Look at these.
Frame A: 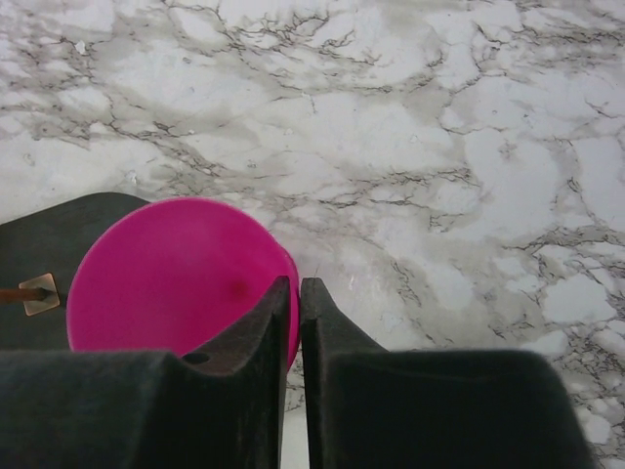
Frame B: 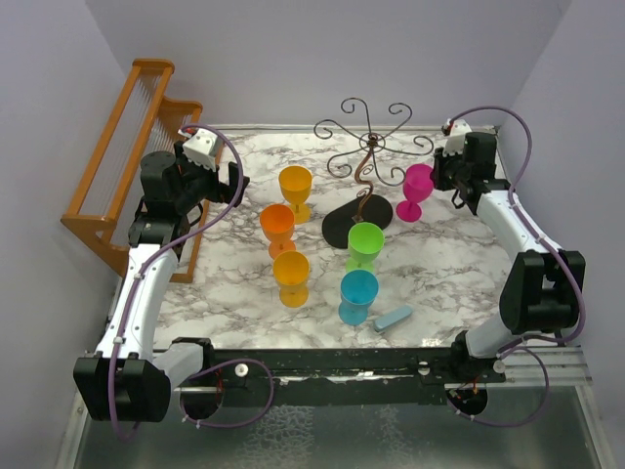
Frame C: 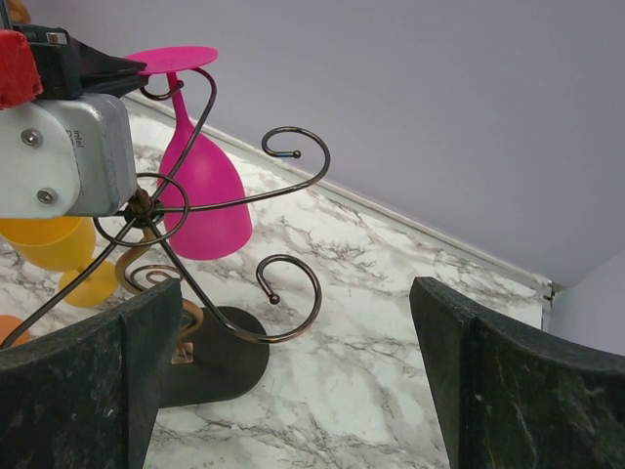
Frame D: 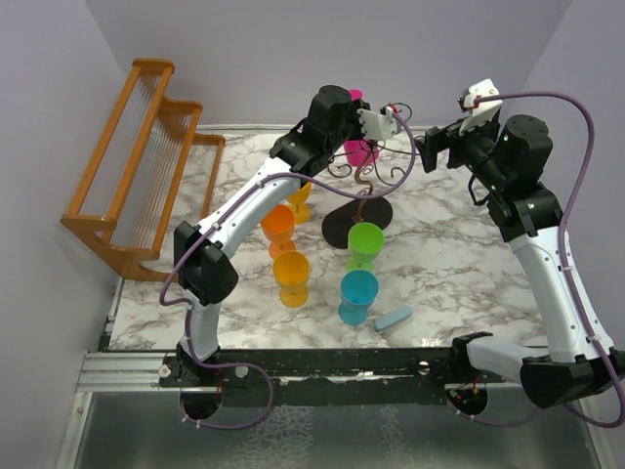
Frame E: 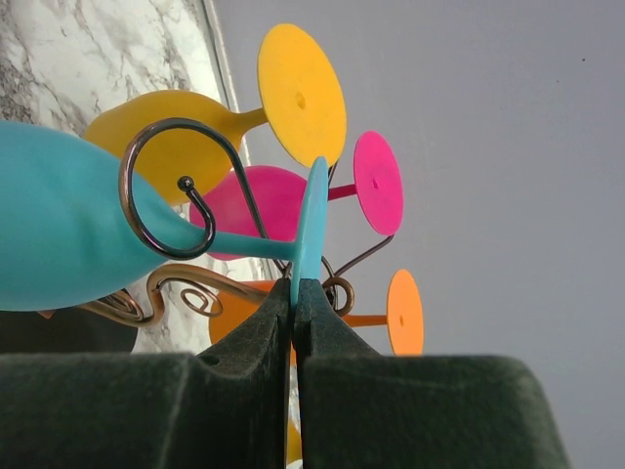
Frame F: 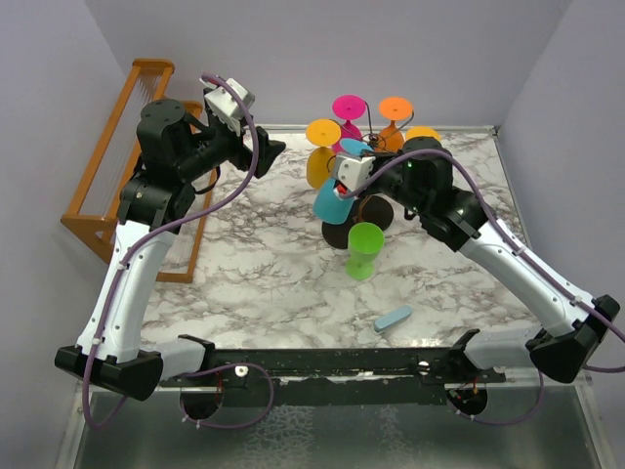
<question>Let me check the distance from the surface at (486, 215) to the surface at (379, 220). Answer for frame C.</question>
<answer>177 millimetres or so.</answer>
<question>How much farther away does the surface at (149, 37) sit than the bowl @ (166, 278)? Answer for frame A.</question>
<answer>It's 155 millimetres deeper.</answer>
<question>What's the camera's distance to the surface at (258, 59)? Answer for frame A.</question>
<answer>About 322 millimetres from the camera.</answer>
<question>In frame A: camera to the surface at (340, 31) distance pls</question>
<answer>Depth: 326 millimetres.</answer>
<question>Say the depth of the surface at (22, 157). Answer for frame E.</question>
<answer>About 128 millimetres from the camera.</answer>
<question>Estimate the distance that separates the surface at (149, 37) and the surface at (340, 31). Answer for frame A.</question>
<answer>Around 162 millimetres, point to point.</answer>
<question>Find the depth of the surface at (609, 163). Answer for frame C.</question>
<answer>Estimated at 490 millimetres.</answer>
